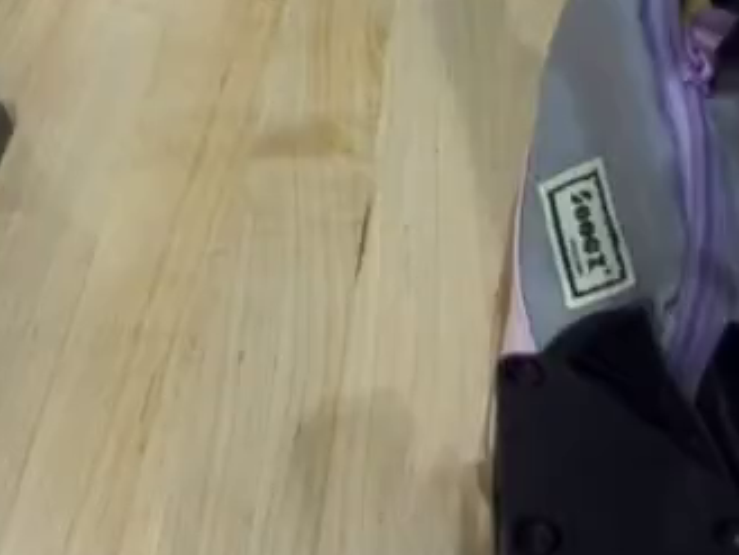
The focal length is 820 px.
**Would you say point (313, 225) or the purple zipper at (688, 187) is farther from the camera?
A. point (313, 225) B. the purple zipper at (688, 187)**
A.

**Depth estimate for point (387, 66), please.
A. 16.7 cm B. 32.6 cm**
B.

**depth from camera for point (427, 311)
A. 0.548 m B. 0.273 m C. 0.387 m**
B.

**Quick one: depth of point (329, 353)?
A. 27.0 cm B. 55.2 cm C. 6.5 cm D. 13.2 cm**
A.

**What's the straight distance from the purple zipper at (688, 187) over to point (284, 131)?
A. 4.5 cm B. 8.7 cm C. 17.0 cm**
C.

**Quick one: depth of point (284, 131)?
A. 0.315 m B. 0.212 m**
A.

